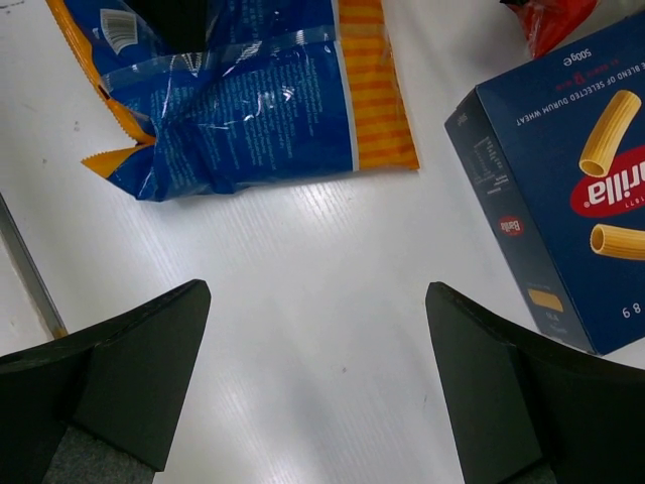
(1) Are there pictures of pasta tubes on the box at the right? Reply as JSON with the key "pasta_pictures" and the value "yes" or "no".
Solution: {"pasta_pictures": "yes"}
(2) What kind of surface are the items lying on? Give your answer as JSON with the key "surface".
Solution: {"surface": "smooth white surface"}
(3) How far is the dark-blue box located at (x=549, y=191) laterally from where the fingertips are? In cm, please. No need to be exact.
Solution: Right: 15 cm
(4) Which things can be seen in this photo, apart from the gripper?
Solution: A blue and orange packet, a dark-blue pasta box, and part of something red and shiny
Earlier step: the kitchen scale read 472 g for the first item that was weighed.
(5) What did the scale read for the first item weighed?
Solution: 472 g
